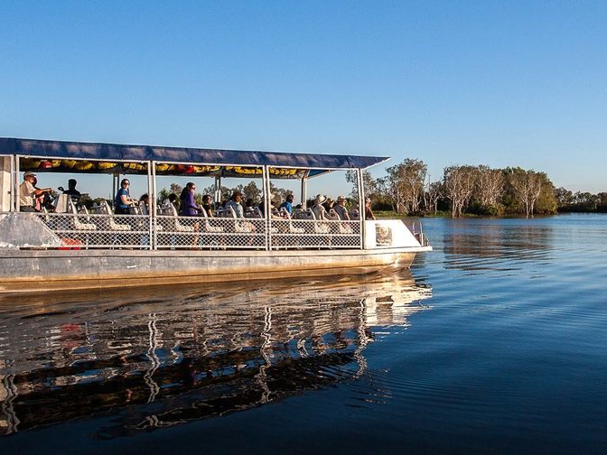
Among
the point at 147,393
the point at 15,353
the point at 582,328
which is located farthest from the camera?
the point at 582,328

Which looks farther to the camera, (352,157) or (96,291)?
(352,157)

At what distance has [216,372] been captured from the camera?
7.13 metres

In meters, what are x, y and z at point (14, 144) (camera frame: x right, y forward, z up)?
(-5.27, 12.87, 1.52)

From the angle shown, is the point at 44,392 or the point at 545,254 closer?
the point at 44,392

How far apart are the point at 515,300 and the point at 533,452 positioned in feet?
27.2

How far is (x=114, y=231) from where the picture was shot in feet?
44.6

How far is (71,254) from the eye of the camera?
13101 mm

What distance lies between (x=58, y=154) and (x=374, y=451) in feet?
32.6

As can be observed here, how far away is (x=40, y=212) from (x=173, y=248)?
8.85 ft

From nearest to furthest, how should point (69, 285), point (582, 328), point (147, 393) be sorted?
point (147, 393)
point (582, 328)
point (69, 285)

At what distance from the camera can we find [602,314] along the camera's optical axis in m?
11.2

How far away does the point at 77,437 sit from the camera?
5.19 m

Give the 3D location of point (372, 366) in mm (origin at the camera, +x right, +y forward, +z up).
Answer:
(773, 7509, -1527)

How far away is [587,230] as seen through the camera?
4721 centimetres

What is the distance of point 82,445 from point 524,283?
12.6 m

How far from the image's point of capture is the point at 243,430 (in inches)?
211

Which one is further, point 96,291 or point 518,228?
point 518,228

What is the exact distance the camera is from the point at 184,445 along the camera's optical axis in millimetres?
5027

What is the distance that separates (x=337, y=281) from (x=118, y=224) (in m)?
5.01

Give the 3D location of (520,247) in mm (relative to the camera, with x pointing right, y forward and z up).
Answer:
(9372, 28975, -878)

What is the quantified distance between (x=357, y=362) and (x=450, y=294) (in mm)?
6570

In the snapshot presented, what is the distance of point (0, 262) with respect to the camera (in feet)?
41.3
